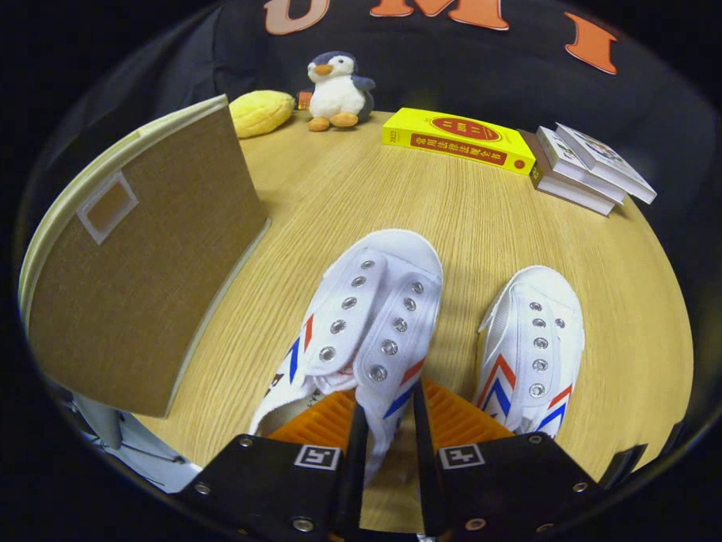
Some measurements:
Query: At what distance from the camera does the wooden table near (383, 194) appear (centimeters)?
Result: 31.1 cm
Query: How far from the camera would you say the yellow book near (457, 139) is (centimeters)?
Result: 35.4 cm
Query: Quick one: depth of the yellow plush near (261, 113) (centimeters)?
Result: 42.3 cm
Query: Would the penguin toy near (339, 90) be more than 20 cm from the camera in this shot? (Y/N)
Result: Y
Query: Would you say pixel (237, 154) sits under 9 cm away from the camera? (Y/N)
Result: N
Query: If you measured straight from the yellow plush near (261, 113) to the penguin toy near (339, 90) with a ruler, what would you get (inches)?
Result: 6.7 in
